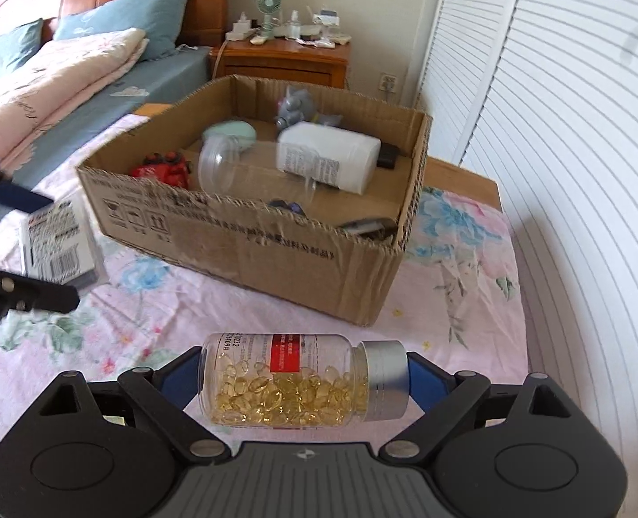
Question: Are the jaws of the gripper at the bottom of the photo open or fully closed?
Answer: Open, with a bottle between them

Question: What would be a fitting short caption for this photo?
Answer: Gripper with a softgel bottle near a cardboard box

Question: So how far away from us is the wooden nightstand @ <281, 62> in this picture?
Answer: Close to 96.1 centimeters.

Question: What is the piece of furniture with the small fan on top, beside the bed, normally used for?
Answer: It is normally used to keep small items within reach of the bed.

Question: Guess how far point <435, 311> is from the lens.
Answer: Maybe 24.1 centimeters.

